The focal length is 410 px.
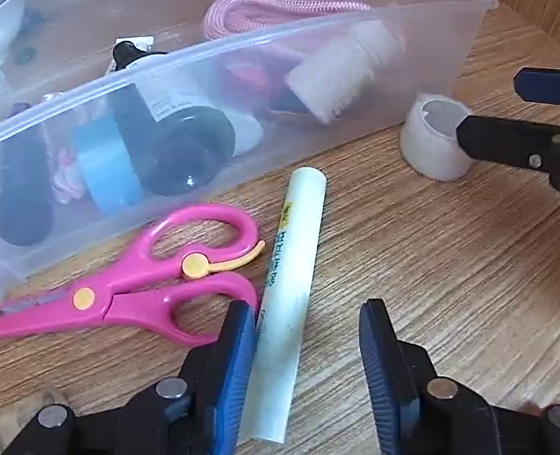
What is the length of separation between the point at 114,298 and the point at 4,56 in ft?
0.615

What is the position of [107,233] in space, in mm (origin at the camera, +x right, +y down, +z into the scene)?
(-71, 3, 155)

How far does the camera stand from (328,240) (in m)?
0.164

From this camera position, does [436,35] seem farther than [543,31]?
No

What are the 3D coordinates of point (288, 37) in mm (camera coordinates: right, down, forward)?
(2, -61, 120)

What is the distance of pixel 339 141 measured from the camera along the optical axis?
0.620 feet

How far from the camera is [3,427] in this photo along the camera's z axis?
111mm

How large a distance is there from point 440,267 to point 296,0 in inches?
7.17

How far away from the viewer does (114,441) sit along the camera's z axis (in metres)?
0.067

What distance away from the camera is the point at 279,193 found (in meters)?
0.178

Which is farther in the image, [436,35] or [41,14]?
[41,14]

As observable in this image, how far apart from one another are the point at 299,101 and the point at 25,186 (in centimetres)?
10.4

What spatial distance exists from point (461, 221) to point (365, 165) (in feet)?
0.172

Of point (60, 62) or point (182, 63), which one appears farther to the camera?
point (60, 62)

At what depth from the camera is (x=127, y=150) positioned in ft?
0.412

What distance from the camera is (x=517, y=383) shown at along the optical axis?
0.422 feet

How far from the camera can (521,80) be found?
174mm

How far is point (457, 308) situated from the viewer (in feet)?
0.484

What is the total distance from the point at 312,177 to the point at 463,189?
78mm

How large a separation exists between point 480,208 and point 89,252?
0.581 ft

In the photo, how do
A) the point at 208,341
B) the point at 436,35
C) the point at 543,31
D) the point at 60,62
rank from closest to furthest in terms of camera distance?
the point at 208,341
the point at 436,35
the point at 60,62
the point at 543,31

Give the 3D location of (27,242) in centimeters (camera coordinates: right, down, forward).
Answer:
(-9.5, 0.6, 13.1)

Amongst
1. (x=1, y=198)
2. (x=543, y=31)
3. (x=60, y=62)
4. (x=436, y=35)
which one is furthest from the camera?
(x=543, y=31)
